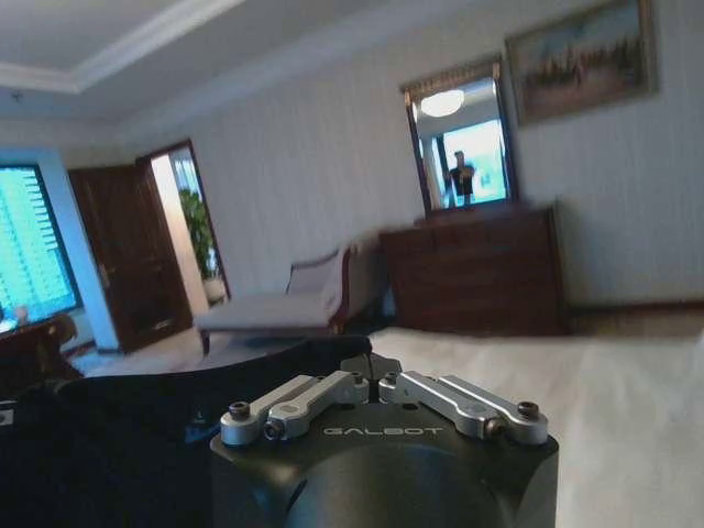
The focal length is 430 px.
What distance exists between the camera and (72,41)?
2.945 m

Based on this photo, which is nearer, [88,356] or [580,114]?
[580,114]

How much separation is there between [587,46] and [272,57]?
7.860 feet

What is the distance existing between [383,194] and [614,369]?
8.657 feet

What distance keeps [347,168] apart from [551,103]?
161.0cm

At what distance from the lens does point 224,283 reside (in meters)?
4.701

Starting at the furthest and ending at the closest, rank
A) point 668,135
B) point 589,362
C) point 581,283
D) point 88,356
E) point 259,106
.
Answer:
point 88,356, point 259,106, point 581,283, point 668,135, point 589,362

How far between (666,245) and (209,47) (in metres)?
3.466

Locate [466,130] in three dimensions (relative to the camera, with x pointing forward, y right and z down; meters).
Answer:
(3.094, 0.849, -0.982)

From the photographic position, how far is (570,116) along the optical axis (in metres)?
2.799

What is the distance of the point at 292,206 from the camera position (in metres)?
4.035

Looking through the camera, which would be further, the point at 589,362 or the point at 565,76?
the point at 565,76

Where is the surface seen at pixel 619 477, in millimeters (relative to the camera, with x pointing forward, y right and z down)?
(718, 455, 356)

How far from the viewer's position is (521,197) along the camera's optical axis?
10.026 ft

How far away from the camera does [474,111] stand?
303.7 cm

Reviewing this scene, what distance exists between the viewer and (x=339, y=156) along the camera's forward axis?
3669 millimetres

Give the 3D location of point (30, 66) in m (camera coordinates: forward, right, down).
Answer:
(3.192, -2.386, -1.499)

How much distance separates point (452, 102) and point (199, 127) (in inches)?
101.85

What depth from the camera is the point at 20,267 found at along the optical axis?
4.329 metres

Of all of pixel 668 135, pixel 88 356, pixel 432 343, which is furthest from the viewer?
pixel 88 356

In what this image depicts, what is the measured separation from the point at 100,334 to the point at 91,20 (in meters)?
3.237

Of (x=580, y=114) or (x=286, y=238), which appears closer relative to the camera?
(x=580, y=114)

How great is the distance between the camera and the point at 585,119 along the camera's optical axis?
2766mm
